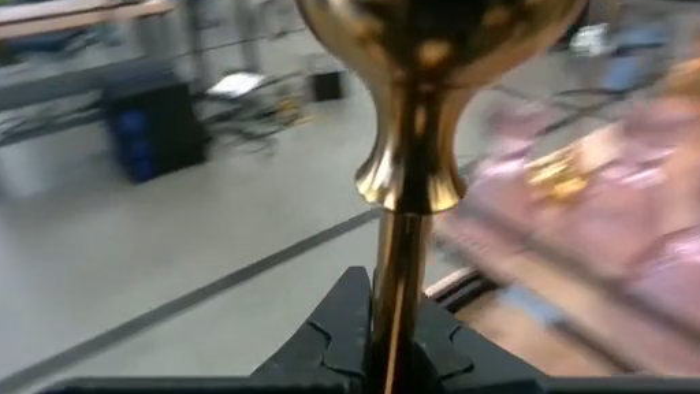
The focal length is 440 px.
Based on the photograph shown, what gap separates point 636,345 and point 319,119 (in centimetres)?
284.1

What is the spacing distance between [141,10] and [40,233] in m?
1.236

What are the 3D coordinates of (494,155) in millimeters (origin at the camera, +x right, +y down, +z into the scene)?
(92, -27, 290)

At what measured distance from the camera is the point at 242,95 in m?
3.051

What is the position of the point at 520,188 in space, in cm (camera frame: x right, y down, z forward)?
(11.1, -0.6, 29.4)

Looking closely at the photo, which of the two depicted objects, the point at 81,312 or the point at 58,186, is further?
the point at 58,186

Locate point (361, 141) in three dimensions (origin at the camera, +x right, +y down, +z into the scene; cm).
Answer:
(6.7, -33.2, 269.1)

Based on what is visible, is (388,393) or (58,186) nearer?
(388,393)

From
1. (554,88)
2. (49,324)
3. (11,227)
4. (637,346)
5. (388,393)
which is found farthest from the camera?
(554,88)

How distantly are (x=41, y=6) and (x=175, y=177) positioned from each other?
106.6 centimetres

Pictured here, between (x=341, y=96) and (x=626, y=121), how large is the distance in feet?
10.204

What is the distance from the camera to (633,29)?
291.1 centimetres

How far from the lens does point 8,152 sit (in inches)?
105.90

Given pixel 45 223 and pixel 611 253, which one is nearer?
pixel 611 253

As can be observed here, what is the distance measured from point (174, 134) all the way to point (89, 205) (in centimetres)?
56.4

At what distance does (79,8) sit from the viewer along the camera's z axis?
7.083 feet

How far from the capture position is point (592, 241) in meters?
0.289

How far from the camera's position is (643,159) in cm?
27.0

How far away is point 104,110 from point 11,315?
40.42 inches

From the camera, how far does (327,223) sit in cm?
201.1

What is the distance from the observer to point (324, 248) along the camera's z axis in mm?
1859

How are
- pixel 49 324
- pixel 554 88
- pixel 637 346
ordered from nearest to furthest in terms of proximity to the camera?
pixel 637 346, pixel 49 324, pixel 554 88

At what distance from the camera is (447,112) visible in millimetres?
61
